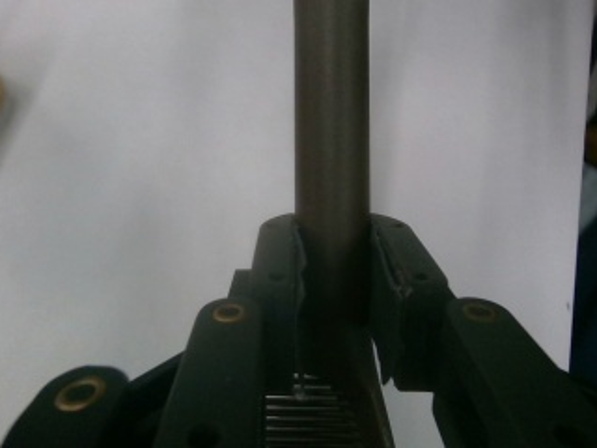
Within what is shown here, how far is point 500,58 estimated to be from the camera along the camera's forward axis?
0.249 metres

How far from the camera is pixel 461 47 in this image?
0.250 m

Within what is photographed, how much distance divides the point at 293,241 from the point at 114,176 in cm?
16.1

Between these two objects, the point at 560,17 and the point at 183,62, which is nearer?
the point at 183,62

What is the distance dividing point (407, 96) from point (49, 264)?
211 mm

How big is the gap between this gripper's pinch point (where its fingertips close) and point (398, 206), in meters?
0.110

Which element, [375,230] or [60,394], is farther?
[375,230]

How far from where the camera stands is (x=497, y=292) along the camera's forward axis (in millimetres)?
200

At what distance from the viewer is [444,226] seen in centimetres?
21.0

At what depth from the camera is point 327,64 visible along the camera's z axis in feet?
0.270

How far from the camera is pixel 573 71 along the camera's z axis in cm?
24.7

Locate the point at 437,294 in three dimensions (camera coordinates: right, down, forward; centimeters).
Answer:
(2.3, 1.1, 6.6)

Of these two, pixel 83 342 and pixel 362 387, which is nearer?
pixel 362 387

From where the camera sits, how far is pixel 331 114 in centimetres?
8.2

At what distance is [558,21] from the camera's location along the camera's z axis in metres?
0.261

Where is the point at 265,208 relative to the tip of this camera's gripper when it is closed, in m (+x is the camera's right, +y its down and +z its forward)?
(-0.025, -0.016, 0.095)

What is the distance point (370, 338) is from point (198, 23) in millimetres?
231

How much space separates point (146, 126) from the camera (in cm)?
22.1

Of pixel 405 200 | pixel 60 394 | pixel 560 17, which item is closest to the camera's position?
pixel 60 394

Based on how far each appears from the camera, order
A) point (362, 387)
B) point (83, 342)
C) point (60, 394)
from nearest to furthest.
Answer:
point (60, 394), point (362, 387), point (83, 342)

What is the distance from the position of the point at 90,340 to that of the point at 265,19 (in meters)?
0.205

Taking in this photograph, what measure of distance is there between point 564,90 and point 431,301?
24.1cm

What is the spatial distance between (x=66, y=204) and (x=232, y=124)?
3.76 inches

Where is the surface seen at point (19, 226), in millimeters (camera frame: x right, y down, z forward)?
(-139, 1, 199)

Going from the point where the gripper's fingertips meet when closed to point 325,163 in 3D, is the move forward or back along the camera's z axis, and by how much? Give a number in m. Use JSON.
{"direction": "back", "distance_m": 0.031}

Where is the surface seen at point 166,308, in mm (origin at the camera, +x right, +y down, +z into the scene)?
(-62, 40, 190)

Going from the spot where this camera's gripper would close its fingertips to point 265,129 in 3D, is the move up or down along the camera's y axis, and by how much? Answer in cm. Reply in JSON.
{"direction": "up", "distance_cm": 6.0}
